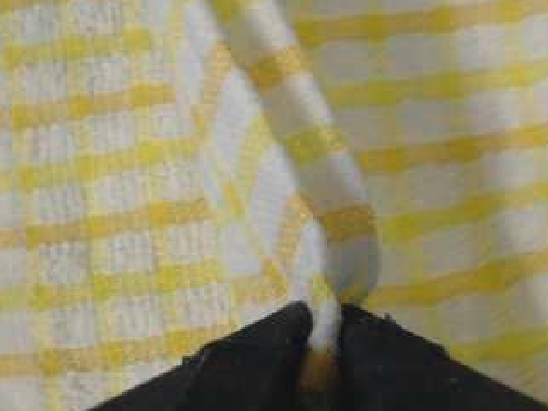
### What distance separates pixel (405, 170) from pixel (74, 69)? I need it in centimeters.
about 7.4 cm

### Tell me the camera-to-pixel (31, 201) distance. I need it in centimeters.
about 22.6 cm

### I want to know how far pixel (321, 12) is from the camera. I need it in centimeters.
about 22.5 cm

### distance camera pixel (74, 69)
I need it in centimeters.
about 23.8 cm

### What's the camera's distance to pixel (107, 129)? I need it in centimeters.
about 23.1 cm

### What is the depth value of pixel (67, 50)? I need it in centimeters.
about 24.0 cm

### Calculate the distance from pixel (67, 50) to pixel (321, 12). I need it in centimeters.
about 5.5 cm

